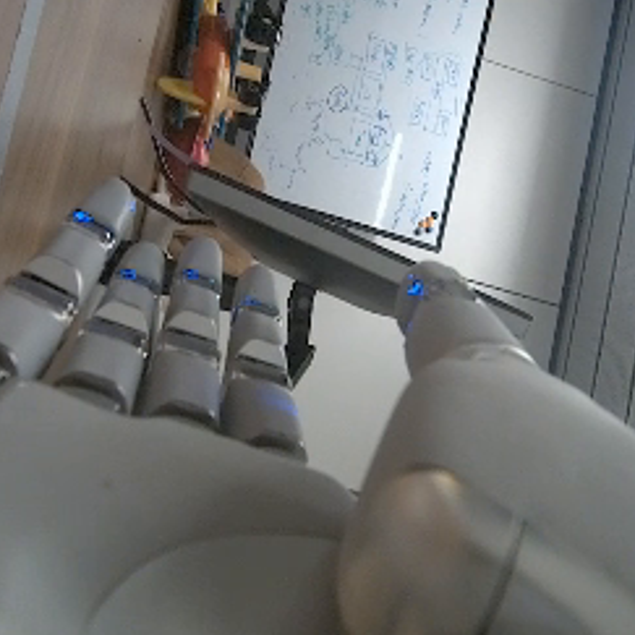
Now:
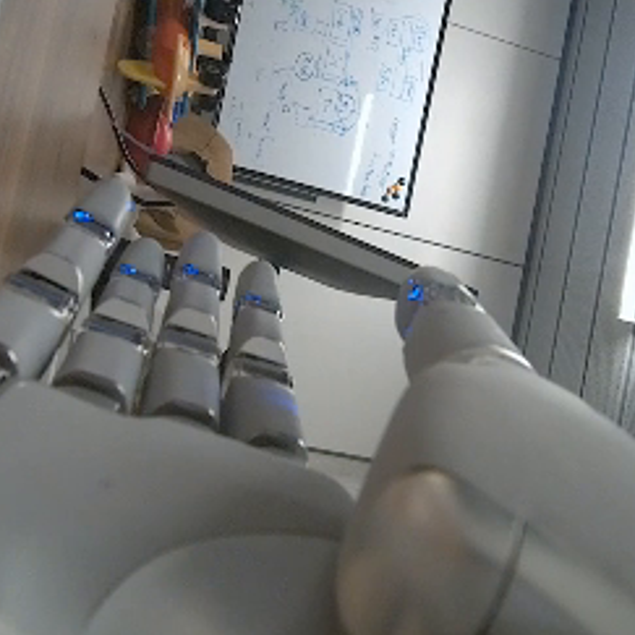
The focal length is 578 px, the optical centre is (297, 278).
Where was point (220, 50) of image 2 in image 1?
[259, 73]
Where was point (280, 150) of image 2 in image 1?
[312, 181]
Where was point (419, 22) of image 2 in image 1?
[453, 57]
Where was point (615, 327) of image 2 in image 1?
out of view
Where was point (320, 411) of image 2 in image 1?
[346, 449]
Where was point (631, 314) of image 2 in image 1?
out of view
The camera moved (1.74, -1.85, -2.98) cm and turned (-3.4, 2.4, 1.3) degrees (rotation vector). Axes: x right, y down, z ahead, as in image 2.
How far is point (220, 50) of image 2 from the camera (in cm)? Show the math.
Same point in image 1: (259, 73)
Lens distortion: small, but non-square pixels can throw off triangulation
Estimated depth ~ 98.9 cm
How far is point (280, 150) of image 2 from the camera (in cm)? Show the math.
Same point in image 1: (312, 181)
Lens distortion: small, but non-square pixels can throw off triangulation
Estimated depth ~ 207.5 cm
